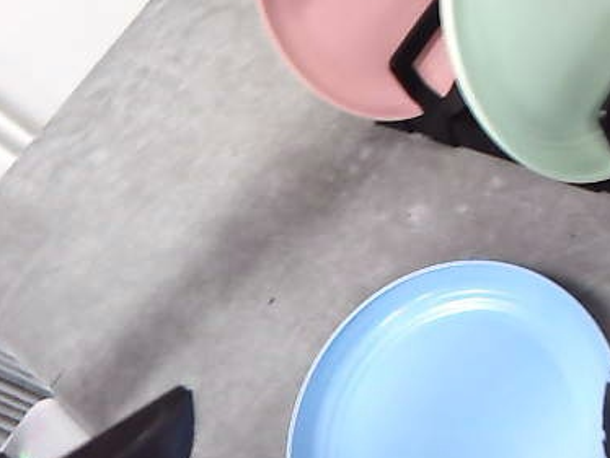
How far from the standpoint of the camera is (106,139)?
828 millimetres

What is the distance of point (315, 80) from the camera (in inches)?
20.48

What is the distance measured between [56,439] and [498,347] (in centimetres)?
37.2

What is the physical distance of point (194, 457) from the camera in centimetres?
51.8

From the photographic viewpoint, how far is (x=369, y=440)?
0.435 metres

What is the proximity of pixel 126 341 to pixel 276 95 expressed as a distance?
0.258m

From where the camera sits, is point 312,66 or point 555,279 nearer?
point 555,279

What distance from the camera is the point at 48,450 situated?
0.606 metres

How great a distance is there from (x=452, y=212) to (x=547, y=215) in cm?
7.0

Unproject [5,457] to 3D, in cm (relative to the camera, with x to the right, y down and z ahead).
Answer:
(-23.2, 17.9, 61.2)

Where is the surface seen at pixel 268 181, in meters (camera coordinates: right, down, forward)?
(-0.031, -0.040, 0.636)

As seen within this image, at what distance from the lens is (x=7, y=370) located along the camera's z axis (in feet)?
5.764

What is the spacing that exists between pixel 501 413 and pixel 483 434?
15mm

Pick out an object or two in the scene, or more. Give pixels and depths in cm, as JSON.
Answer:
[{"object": "blue plate", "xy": [449, 440], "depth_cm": 40.7}]

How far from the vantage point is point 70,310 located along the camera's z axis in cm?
69.4

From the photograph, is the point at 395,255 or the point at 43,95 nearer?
the point at 395,255

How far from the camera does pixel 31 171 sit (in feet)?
2.889

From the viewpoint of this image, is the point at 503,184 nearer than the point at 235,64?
Yes
